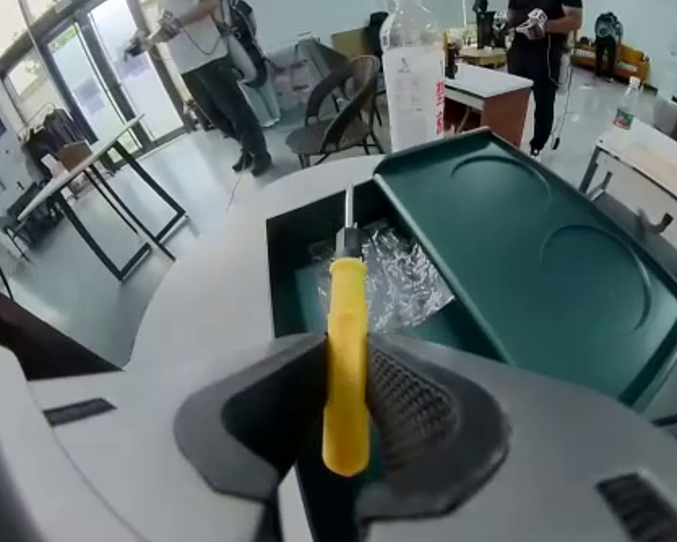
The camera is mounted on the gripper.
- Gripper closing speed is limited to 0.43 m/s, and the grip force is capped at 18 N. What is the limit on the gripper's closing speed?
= 0.43 m/s
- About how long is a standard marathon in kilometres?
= About 42 kilometres
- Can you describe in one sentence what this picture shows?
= A gripper holds a yellow-handled tool over an open dark green box on a white table, with people standing in the room behind.
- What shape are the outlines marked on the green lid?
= Curved, like circles
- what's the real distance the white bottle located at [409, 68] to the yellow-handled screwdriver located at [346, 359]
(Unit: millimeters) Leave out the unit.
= 241
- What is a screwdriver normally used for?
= It is used to tighten or loosen screws.
